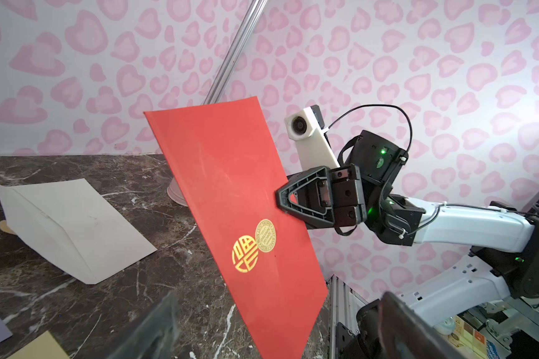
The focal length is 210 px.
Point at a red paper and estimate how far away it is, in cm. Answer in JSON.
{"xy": [216, 142], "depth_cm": 15.3}
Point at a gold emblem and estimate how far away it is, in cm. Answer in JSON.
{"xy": [245, 253], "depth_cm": 15.8}
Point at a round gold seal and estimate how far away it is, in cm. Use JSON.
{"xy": [266, 230], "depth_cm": 18.1}
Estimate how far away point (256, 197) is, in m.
0.18
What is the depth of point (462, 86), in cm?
61.2
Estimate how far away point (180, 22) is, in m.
0.53
